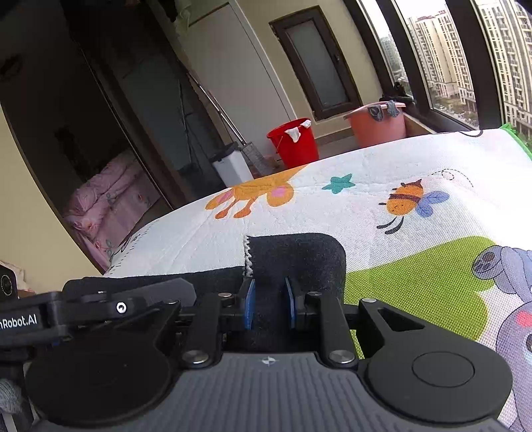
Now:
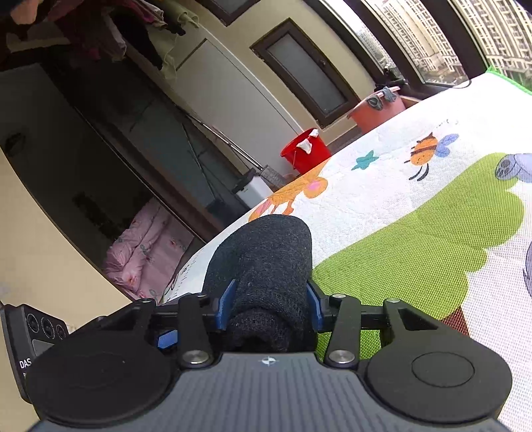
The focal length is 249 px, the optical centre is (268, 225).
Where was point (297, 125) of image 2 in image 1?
[292, 110]
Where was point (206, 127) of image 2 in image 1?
[202, 89]
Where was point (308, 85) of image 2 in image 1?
[315, 75]
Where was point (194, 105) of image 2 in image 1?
[196, 65]
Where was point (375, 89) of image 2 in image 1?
[380, 98]
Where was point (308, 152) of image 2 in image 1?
[295, 141]
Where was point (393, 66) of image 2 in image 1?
[406, 81]
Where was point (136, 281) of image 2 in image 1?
[95, 229]
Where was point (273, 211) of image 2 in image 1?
[232, 206]
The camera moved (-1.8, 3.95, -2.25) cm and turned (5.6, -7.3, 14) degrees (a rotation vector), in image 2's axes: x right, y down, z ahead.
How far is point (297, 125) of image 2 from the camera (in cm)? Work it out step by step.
Match in image 1: (292, 110)
Lens distortion: too large to triangulate
Estimated depth ~ 204.2 cm
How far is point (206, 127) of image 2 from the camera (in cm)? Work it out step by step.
Match in image 1: (202, 89)
Lens distortion: too large to triangulate
Estimated depth ~ 203.0 cm
